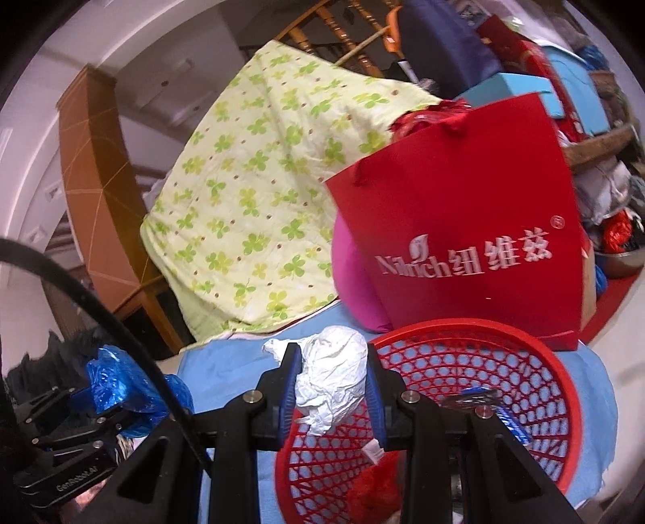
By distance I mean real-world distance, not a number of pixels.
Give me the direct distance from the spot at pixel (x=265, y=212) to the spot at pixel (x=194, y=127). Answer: 127.1in.
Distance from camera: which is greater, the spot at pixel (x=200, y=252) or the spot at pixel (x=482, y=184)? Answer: The spot at pixel (x=200, y=252).
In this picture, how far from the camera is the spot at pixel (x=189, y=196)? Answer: 42.8in.
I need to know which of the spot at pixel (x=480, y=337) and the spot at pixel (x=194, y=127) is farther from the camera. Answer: The spot at pixel (x=194, y=127).
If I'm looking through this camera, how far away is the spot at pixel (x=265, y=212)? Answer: 43.0in.
